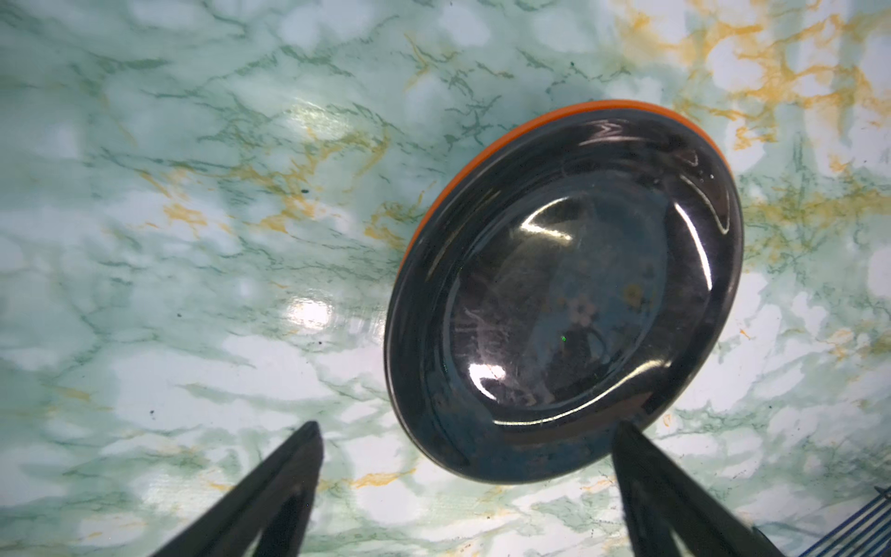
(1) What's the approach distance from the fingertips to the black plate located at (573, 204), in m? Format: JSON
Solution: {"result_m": 0.052}
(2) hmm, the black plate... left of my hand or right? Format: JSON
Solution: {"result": "right"}
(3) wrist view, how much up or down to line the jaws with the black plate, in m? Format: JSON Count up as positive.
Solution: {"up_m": 0.053}
